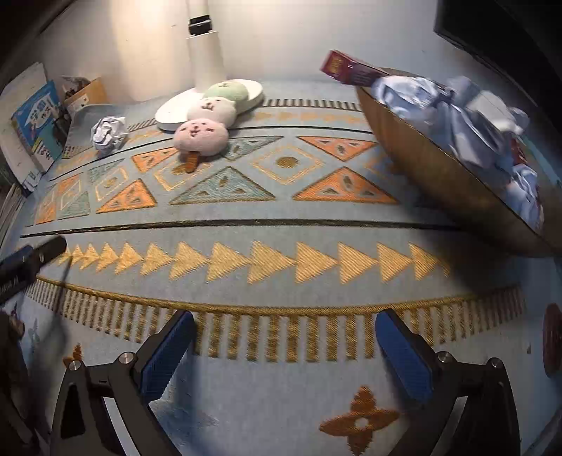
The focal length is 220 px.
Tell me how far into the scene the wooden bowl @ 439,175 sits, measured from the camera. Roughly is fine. Approximately 9 cm.
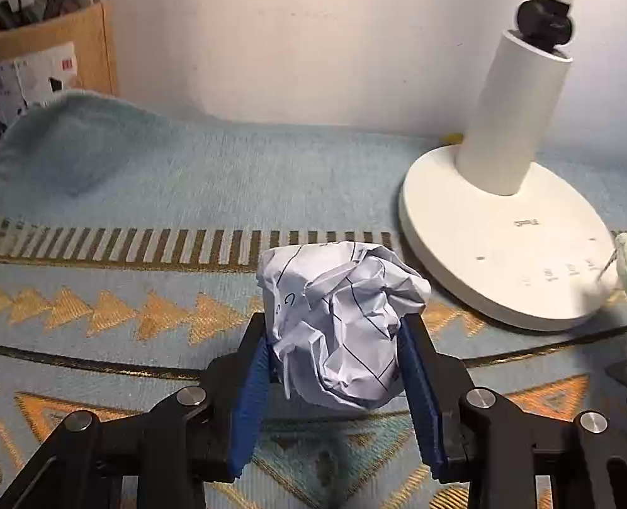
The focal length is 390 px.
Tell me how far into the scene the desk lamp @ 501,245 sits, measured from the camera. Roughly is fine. Approximately 20 cm.
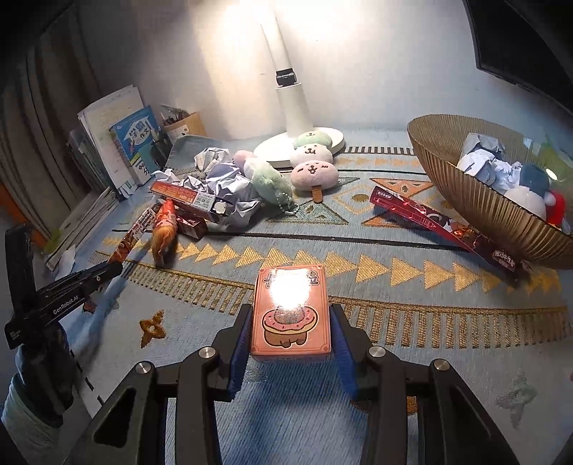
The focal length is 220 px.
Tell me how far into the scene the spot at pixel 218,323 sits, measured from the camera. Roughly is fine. Approximately 16 cm.
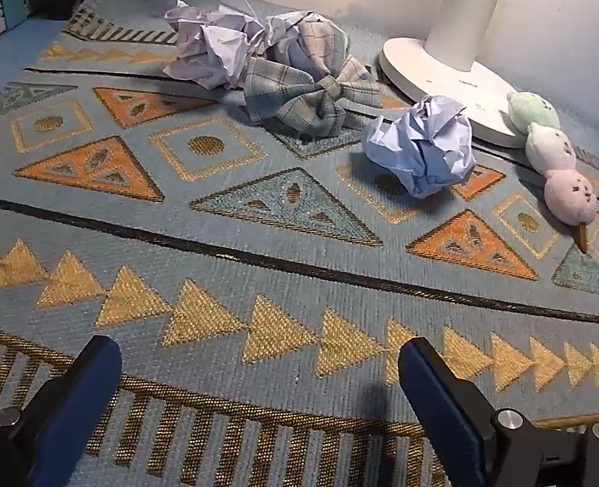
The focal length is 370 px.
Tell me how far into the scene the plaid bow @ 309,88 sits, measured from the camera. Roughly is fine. Approximately 19 cm.
